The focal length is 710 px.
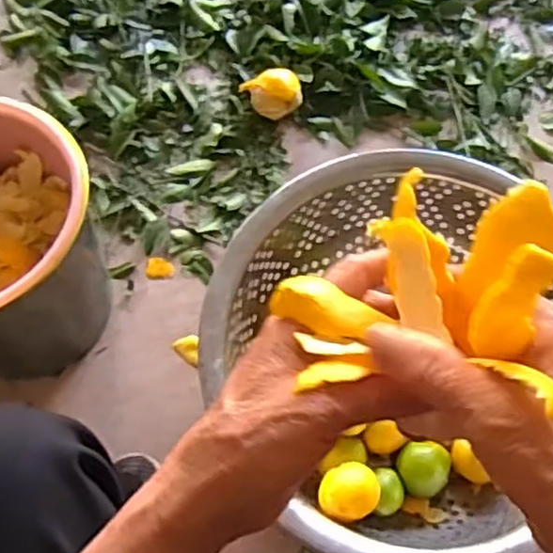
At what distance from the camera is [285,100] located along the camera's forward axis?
35.66 inches

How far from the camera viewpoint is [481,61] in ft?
3.193

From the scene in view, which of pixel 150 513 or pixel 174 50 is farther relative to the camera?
pixel 174 50

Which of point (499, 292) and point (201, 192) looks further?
point (201, 192)

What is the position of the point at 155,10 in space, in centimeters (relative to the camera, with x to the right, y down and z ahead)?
(-17.2, -38.2, 101.1)

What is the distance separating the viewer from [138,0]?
1013 millimetres

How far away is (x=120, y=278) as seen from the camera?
85.3 cm

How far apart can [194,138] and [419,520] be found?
1.759 ft

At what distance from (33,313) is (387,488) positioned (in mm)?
385

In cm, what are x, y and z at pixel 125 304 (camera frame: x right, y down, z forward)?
(-17.1, 3.0, 83.9)

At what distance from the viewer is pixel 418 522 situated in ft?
2.390

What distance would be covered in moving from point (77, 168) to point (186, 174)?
0.283m

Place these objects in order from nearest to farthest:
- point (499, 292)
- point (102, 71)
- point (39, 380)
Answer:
point (499, 292) < point (39, 380) < point (102, 71)

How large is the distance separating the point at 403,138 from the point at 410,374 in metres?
0.729

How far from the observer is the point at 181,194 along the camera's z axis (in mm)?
895

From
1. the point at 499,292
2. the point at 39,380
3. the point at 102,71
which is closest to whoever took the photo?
the point at 499,292

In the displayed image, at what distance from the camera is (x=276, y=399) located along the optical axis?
0.948 ft

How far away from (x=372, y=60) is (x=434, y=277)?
29.50 inches

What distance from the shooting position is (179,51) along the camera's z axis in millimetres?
991

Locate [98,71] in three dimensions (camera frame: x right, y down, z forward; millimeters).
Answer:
(-241, -282, 975)

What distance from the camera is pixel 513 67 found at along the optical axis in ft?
3.190

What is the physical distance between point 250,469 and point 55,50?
0.851 meters
